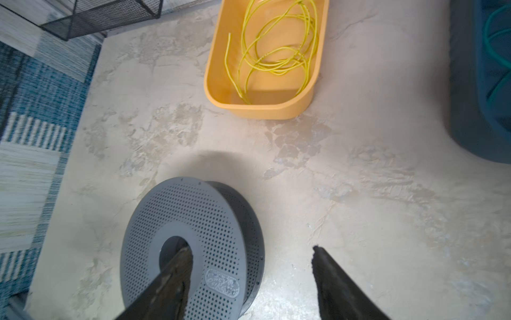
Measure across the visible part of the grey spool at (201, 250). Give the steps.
Actual span: about 20.6 cm
Edges: (124, 237), (263, 261)
Apparent span = sqrt((263 - 124)^2 + (261 - 237)^2) = 141 px
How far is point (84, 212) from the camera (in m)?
0.420
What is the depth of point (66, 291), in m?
0.390
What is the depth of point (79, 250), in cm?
39.9
